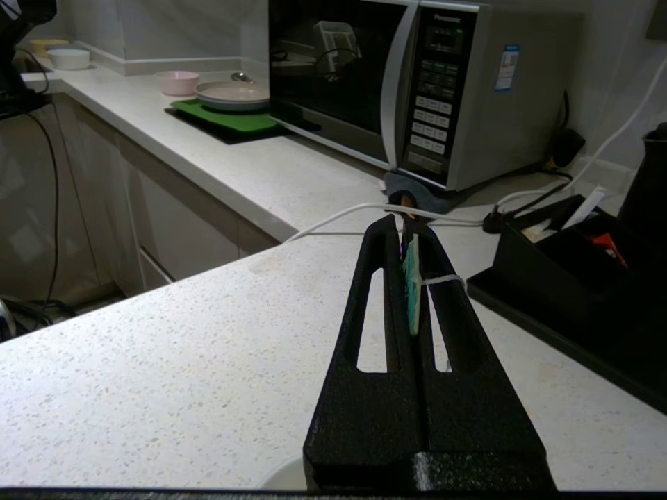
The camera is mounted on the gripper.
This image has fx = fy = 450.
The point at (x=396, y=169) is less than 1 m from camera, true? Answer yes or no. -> yes
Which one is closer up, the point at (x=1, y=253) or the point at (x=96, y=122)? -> the point at (x=96, y=122)
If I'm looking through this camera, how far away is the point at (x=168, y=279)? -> approximately 1.2 m
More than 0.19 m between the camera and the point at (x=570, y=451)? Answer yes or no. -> yes
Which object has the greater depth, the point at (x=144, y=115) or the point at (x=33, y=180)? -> the point at (x=33, y=180)
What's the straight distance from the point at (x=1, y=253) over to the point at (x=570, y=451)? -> approximately 1.7 m
